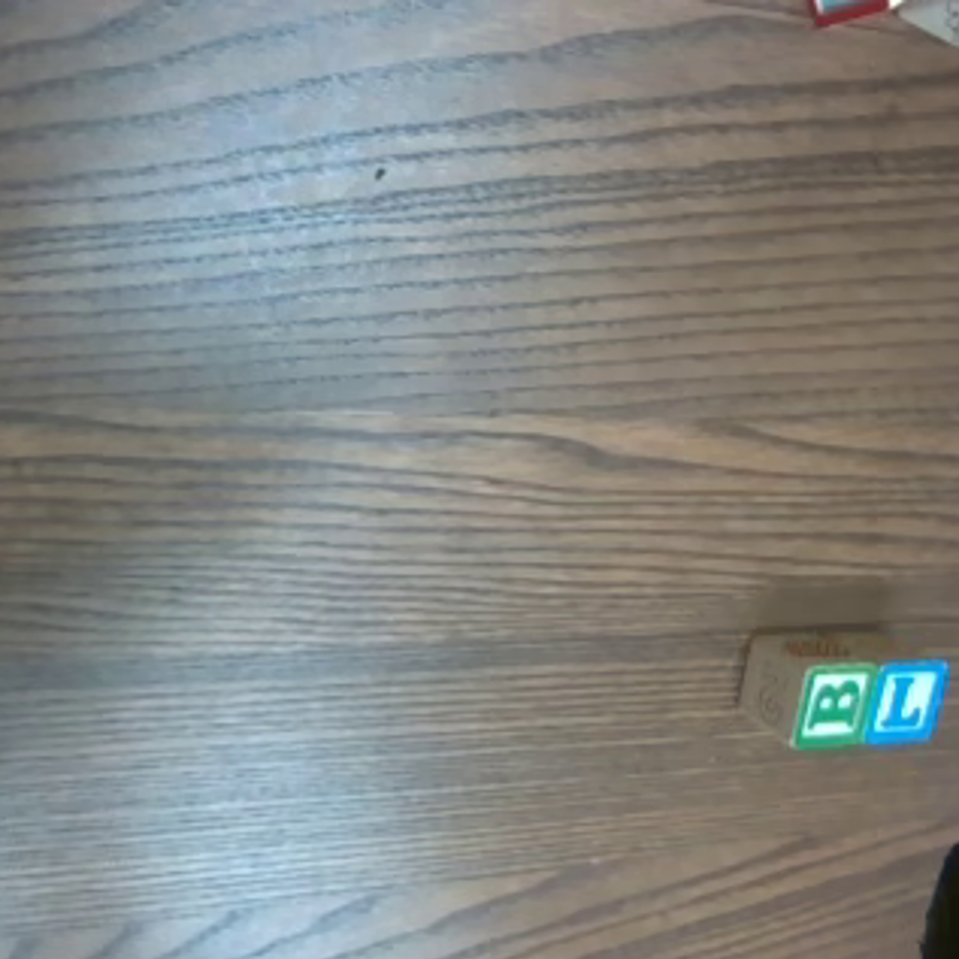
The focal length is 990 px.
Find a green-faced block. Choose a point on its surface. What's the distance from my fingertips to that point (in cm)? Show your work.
Where the fingertips would meet: pixel (386, 895), depth ≈ 9.5 cm
Green-faced block: pixel (839, 682), depth ≈ 32.5 cm
Forward = object depth - fingertip depth = 32.5 - 9.5 = 23.0 cm
Right of the fingertips ≈ 14.8 cm
Down from the fingertips ≈ 1.1 cm
Straight-line distance = √(forward² + right² + down²) = √(23.0² + 14.8² + 1.1²) = 27.4 cm
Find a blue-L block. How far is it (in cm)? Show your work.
Position in the image: (915, 682)
Opposite edges: (898, 743), (917, 661)
Apparent span = √((917 - 898)² + (743 - 661)²) = 84 px
Real span ≈ 3.0 cm
Depth = focal length × real span / apparent span = 990 × 3.0 / 84 = 35.4 cm
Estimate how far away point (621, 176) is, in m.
0.287
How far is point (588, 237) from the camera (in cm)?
28.9
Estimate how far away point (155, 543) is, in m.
0.276
